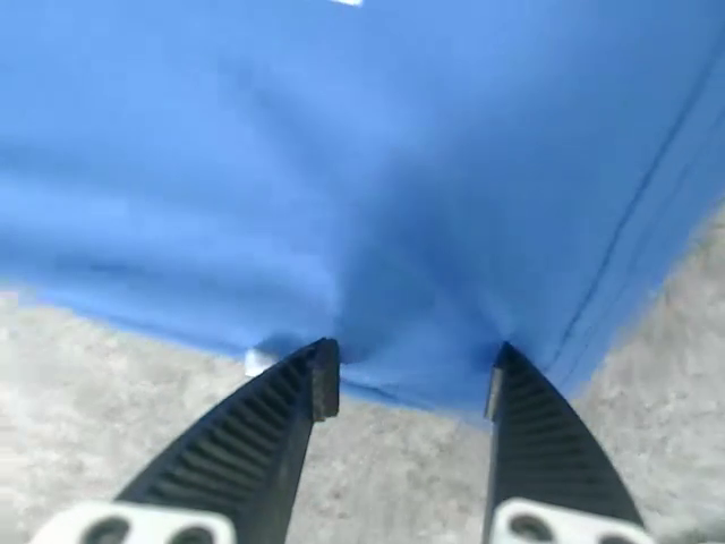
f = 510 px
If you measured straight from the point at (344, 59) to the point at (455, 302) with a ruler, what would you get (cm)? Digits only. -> 6.5
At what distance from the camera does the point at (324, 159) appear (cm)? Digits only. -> 11.8
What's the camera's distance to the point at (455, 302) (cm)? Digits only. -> 13.4
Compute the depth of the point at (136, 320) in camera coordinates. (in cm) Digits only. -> 15.3
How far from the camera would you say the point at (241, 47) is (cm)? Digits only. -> 11.1
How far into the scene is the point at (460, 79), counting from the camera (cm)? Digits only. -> 10.6
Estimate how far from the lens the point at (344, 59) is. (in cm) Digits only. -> 11.0
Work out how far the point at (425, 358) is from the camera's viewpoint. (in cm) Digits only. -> 14.3
